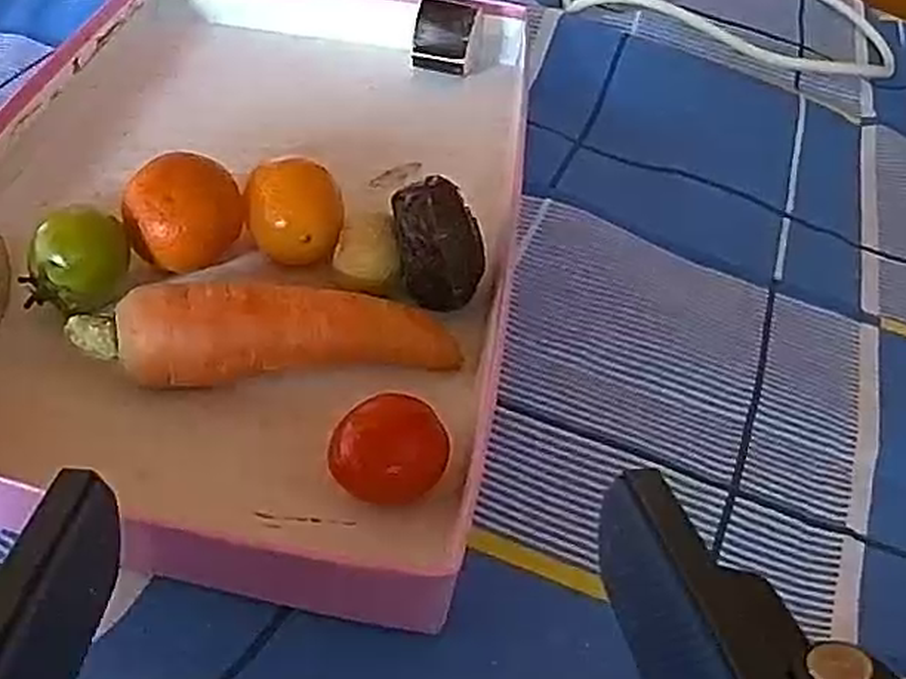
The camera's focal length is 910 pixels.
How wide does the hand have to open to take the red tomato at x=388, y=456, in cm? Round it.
I'd put it at 3 cm.

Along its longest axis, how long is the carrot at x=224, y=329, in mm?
It measures roughly 108 mm.

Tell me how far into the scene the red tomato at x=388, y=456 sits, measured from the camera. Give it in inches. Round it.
The depth is 9 in.

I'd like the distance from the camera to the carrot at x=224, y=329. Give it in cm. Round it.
About 25 cm from the camera.

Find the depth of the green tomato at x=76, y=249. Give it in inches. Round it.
11 in, roughly.

